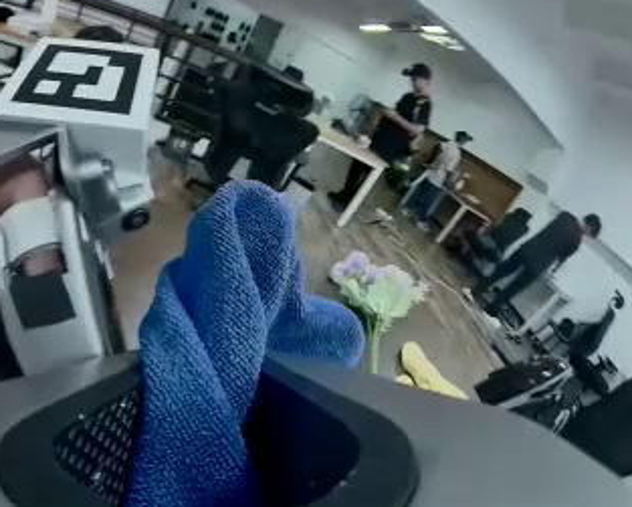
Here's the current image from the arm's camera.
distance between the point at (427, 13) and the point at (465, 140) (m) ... 2.77
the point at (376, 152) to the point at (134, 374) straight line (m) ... 3.16
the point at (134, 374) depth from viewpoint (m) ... 0.07
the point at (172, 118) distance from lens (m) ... 2.11
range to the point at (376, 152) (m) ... 2.99
